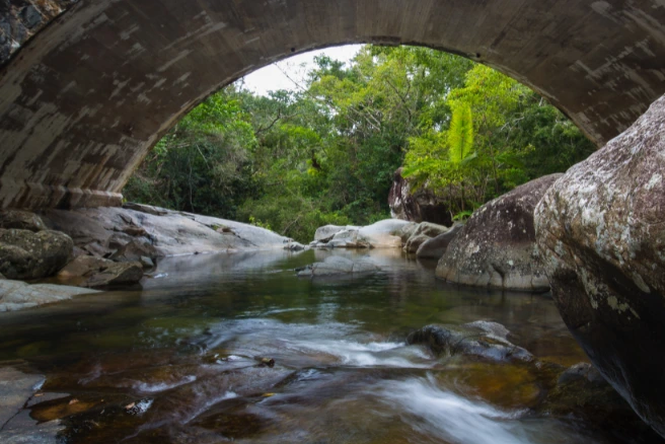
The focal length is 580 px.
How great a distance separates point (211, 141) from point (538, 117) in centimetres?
1270

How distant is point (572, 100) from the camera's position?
10.2 meters

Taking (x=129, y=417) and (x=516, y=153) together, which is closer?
(x=129, y=417)

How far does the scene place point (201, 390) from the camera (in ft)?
10.6

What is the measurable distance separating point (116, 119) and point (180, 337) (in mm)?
6627

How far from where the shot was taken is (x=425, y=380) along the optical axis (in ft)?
11.2

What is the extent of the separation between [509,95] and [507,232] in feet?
25.6

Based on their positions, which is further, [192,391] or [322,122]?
[322,122]

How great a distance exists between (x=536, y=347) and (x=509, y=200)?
368 centimetres

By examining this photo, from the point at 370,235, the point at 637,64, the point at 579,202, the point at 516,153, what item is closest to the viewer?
the point at 579,202

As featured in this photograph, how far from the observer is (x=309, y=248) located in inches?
738

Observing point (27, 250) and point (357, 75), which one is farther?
point (357, 75)

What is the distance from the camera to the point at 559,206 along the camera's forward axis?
7.09 ft

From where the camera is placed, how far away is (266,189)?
26486mm

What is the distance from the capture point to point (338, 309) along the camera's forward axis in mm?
6232

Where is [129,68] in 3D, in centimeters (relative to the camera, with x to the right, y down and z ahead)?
(-304, -233, 896)

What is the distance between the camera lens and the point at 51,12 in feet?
22.6

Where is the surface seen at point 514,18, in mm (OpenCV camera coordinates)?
(2759, -3084, 8424)

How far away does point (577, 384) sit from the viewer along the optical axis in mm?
2942

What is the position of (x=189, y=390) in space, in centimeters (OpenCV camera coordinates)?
(-75, 89, 323)

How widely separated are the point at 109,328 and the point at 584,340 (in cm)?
390

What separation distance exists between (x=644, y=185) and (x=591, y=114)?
31.3 feet

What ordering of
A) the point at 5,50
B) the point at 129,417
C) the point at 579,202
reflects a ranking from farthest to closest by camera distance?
the point at 5,50 → the point at 129,417 → the point at 579,202
